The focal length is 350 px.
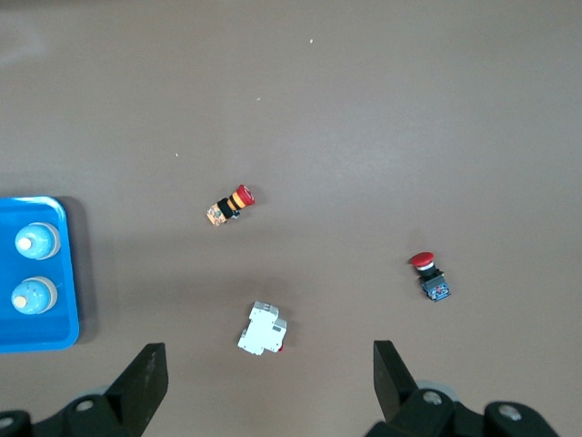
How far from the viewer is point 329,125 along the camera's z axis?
589 millimetres

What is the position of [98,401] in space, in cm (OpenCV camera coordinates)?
(-5.9, 5.5, 10.6)

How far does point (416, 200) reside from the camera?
0.60 m

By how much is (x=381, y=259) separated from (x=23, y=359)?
67.2 cm

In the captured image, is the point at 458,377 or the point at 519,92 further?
the point at 458,377

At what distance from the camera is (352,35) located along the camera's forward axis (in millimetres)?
574

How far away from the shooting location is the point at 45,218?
1.999 feet

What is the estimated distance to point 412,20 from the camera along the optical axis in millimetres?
570

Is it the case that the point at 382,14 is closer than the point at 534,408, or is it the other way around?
the point at 382,14

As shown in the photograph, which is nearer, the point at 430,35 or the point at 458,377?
the point at 430,35

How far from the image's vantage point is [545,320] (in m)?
0.61

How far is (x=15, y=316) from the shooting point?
0.63 metres

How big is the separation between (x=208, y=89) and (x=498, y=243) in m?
0.56

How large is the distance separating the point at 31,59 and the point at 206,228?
16.04 inches

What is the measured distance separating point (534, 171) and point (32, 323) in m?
0.92

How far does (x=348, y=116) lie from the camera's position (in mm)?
586

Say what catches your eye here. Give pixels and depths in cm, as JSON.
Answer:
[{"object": "tray", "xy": [41, 338], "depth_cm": 61.0}]

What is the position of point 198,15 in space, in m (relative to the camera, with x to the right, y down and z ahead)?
(-0.156, -0.336, 0.575)
